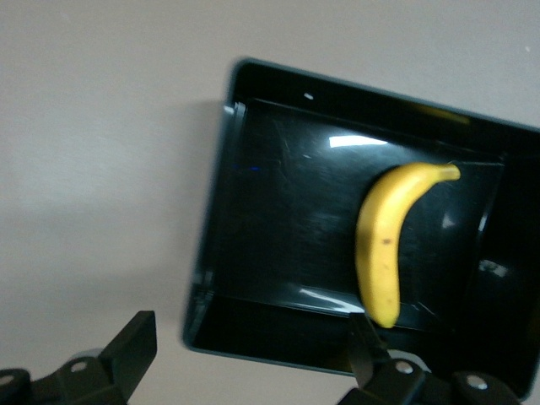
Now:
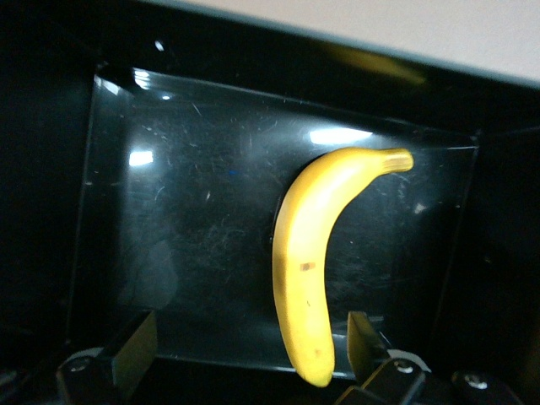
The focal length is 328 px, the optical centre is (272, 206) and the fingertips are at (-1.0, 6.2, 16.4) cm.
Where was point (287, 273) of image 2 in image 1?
[373, 246]
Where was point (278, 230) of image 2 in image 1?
[363, 217]
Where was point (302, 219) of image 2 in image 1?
[385, 210]
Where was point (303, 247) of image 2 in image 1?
[384, 228]
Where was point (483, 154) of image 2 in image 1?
[508, 170]
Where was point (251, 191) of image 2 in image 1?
[343, 189]
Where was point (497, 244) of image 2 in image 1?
[517, 232]
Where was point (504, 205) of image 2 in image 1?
[522, 206]
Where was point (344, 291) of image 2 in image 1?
[403, 263]
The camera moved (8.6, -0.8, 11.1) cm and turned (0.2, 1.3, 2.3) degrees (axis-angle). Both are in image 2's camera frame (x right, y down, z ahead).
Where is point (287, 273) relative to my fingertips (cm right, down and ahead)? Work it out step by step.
In image 1: (373, 246)
Lens distortion: small
Without the rotation = (373, 246) rotated by (-0.2, -1.3, -2.3) degrees = (366, 243)
Shift in x = 366 - 287 = 79 px
Pixels from centre = 366 - 272 = 94 px
Depth = (focal length * move right - pixels from centre * move ahead) / shift = (328 * 8.6 - 94 * 11.1) / 79 = (2820.8 - 1043.4) / 79 = 1777.4 / 79 = 22.5 cm
Right of the camera = (x - centre x) * depth / focal length = (287 - 272) * 22.5 / 328 = 1.0 cm
Down from the camera = (y - centre y) * depth / focal length = (273 - 206) * 22.5 / 328 = 4.6 cm
From the fingertips = (right, down, depth) - fingertips = (1.0, 4.6, 22.5) - (-1.0, 6.2, 16.4) = (2.0, -1.6, 6.1) cm
Between the fingers? no
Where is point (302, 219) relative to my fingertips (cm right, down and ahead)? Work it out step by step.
In image 1: (385, 210)
Lens distortion: small
Without the rotation = (385, 210) rotated by (-0.2, -1.3, -2.3) degrees = (377, 207)
Shift in x = 377 - 302 = 75 px
Pixels from centre = 377 - 272 = 105 px
Depth = (focal length * move right - pixels from centre * move ahead) / shift = (328 * 8.6 - 105 * 11.1) / 75 = (2820.8 - 1165.5) / 75 = 1655.3 / 75 = 22.1 cm
Right of the camera = (x - centre x) * depth / focal length = (302 - 272) * 22.1 / 328 = 2.0 cm
Down from the camera = (y - centre y) * depth / focal length = (219 - 206) * 22.1 / 328 = 0.9 cm
From the fingertips = (right, down, depth) - fingertips = (2.0, 0.9, 22.1) - (-1.0, 6.2, 16.4) = (3.0, -5.3, 5.7) cm
Between the fingers? no
